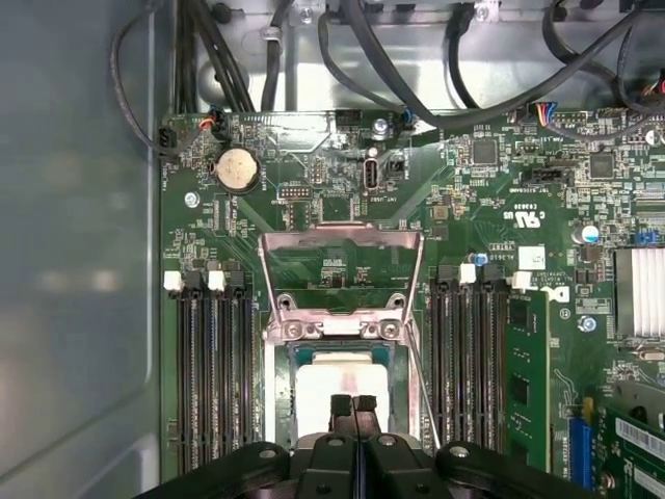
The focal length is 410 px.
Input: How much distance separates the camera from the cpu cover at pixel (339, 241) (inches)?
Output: about 8.0in
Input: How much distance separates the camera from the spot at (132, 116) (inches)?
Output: about 6.8in
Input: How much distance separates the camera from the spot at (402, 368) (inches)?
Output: about 7.8in
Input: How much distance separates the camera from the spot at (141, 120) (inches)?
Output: about 7.6in
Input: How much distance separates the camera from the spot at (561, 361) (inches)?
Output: about 7.9in
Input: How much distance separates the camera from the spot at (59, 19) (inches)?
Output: about 5.3in
